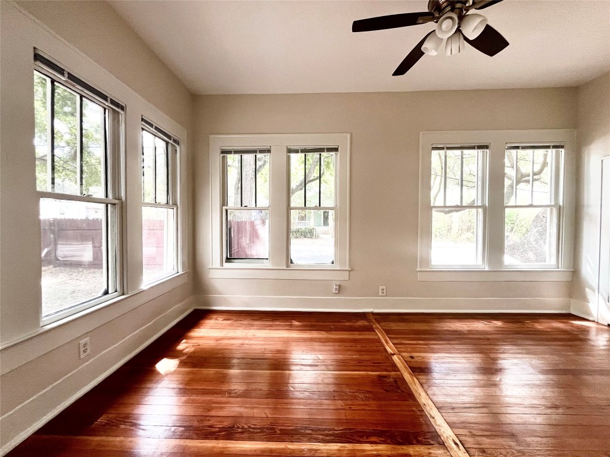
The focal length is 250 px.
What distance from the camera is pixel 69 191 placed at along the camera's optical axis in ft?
5.66

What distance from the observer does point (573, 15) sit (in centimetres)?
209

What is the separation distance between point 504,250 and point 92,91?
4646 mm

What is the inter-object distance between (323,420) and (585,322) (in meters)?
3.53

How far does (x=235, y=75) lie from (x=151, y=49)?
84cm

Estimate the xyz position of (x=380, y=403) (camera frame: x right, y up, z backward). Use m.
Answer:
(0.49, -1.14, -1.66)

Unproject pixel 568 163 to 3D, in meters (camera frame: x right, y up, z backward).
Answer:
(3.41, 0.84, -3.29)

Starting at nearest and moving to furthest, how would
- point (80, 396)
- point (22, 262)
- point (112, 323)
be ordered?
point (22, 262)
point (80, 396)
point (112, 323)

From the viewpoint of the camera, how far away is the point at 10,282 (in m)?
1.31

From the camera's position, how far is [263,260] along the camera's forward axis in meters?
3.54

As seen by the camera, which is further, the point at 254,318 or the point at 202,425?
the point at 254,318

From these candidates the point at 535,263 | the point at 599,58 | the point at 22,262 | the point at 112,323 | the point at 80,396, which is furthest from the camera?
the point at 535,263

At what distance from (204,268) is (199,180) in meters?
1.19

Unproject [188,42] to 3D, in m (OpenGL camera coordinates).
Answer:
(-1.10, 1.76, -2.40)

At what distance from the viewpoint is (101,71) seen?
6.17ft

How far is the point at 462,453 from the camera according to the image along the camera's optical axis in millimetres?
1305

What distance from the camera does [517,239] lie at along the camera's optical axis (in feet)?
11.2

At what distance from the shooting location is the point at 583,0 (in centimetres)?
194

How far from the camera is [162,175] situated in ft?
9.52

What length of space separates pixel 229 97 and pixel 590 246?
16.2ft

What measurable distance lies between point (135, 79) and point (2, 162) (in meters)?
1.43

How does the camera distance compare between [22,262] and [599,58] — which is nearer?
[22,262]

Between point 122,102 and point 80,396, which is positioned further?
point 122,102
